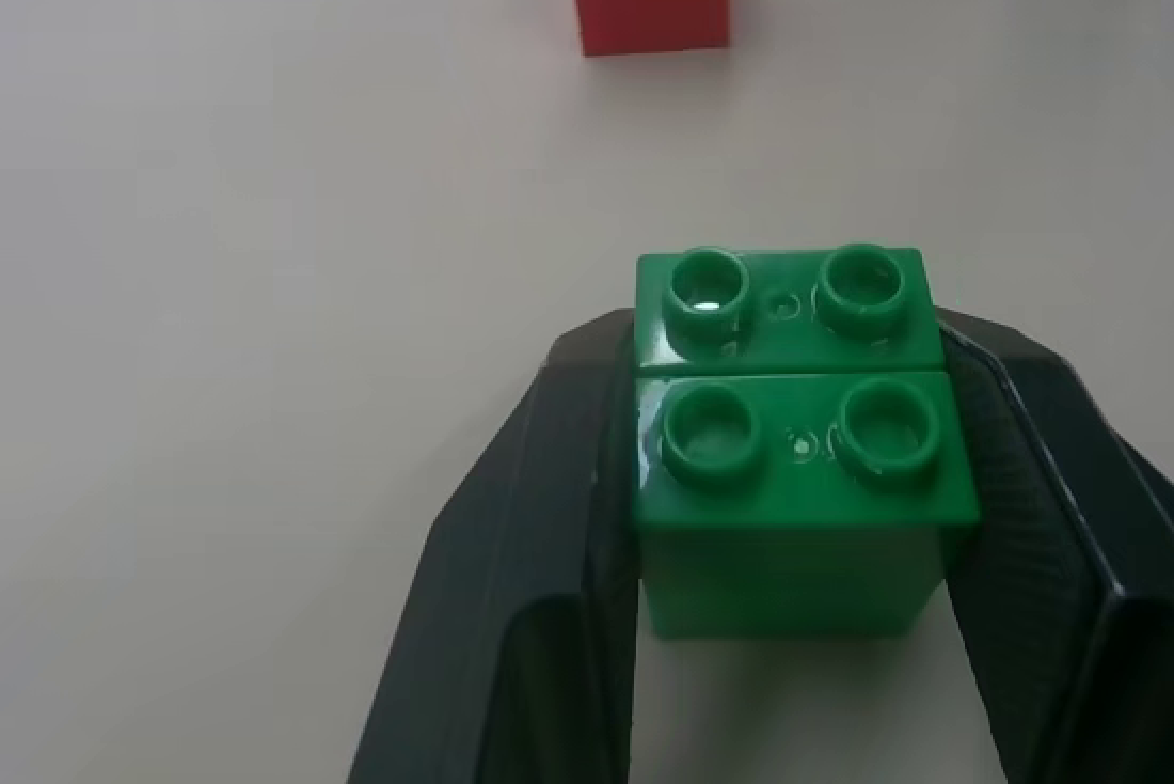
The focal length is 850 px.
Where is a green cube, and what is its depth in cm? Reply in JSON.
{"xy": [807, 500], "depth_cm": 7.5}
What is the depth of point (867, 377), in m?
0.081
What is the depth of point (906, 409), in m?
0.077
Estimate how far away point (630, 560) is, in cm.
7.4
